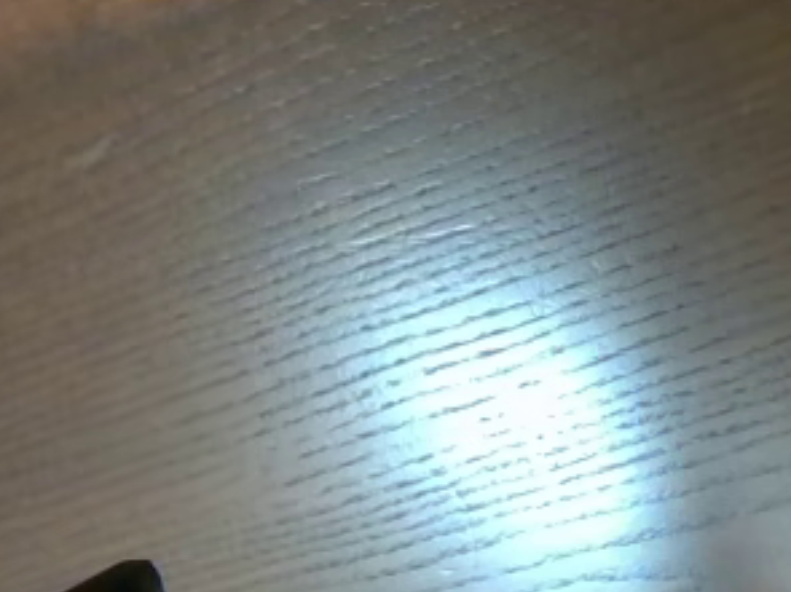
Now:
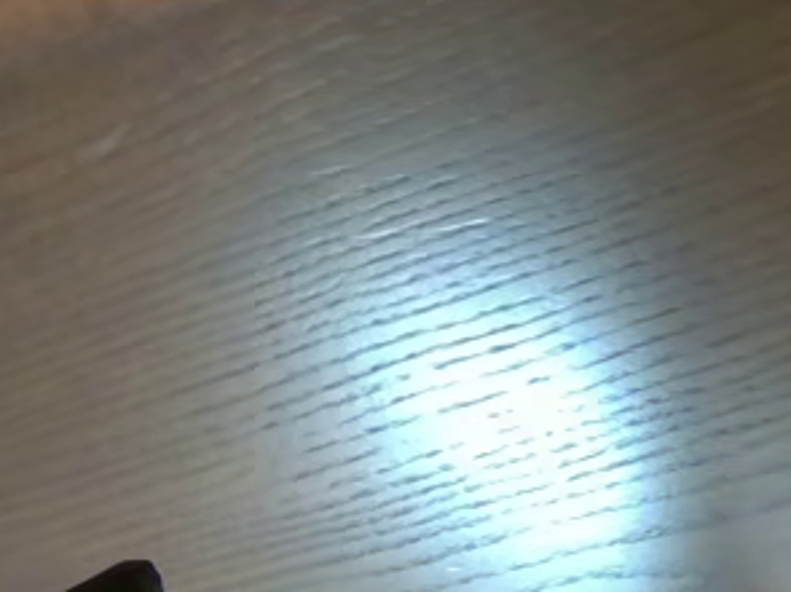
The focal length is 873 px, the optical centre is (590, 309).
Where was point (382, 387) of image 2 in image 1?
[372, 392]
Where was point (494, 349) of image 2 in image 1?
[483, 354]
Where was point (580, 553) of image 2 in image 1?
[573, 555]
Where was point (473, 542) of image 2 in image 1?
[466, 546]
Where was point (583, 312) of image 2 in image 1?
[571, 316]
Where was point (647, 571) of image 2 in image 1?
[640, 574]
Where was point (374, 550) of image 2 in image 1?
[367, 555]
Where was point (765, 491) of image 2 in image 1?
[757, 493]
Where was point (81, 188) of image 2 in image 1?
[69, 198]
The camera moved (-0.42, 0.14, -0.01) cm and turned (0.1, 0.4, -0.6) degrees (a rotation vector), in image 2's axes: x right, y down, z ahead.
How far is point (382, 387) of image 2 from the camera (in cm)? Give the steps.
In image 1: (372, 392)
Lens distortion: small
Without the rotation = (372, 392) rotated by (-0.1, -0.4, 0.6) degrees = (365, 391)
Parallax in x = 365 − 382 = -17 px
Pixels from centre = 365 − 590 = -225 px
Depth = (focal length × move right − pixels from centre × move ahead) / parallax = (873 × (-0.42) − (-225) × (-0.01)) / (-17) = (-366.66 − 2.25) / (-17) = -368.91 / (-17) = 21.7 cm
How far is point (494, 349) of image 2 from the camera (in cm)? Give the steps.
In image 1: (483, 354)
Lens distortion: small
Without the rotation = (483, 354) rotated by (-0.1, -0.4, 0.6) degrees = (476, 354)
Parallax in x = 476 − 494 = -18 px
Pixels from centre = 476 − 590 = -114 px
Depth = (focal length × move right − pixels from centre × move ahead) / parallax = (873 × (-0.42) − (-114) × (-0.01)) / (-18) = (-366.66 − 1.14) / (-18) = -367.8 / (-18) = 20.4 cm
